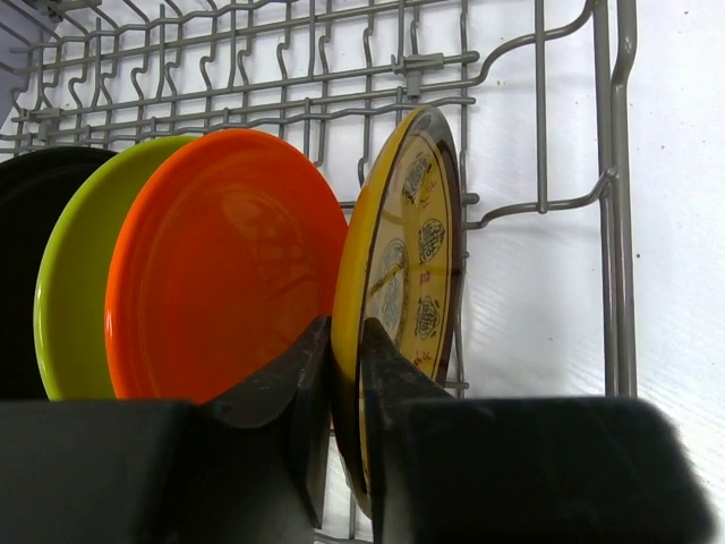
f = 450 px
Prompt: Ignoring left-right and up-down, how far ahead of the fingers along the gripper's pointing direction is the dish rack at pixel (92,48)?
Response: 277 mm

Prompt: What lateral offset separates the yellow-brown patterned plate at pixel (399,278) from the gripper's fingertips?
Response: right 20 mm

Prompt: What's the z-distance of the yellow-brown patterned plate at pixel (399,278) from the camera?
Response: 190 mm

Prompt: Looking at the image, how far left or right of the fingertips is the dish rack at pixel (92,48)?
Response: left 208 mm

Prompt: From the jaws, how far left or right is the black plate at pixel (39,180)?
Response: left 131 mm

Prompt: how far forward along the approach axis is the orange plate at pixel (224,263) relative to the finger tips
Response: 33 mm

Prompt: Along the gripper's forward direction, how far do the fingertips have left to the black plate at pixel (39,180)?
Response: 67 mm

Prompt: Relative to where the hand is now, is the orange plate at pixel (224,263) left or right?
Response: left

